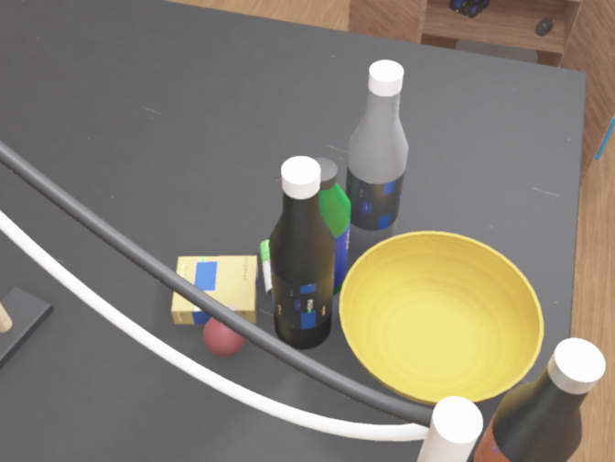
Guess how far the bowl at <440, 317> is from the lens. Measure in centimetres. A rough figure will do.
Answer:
71cm
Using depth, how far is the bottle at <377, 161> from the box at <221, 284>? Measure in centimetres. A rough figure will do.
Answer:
21cm
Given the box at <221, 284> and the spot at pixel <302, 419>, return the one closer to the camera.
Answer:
The spot at pixel <302, 419>
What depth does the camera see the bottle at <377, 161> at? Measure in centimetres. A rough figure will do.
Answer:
65cm
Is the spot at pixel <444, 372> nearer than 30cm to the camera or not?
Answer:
No
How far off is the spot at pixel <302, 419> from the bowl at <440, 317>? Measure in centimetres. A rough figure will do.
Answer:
28cm
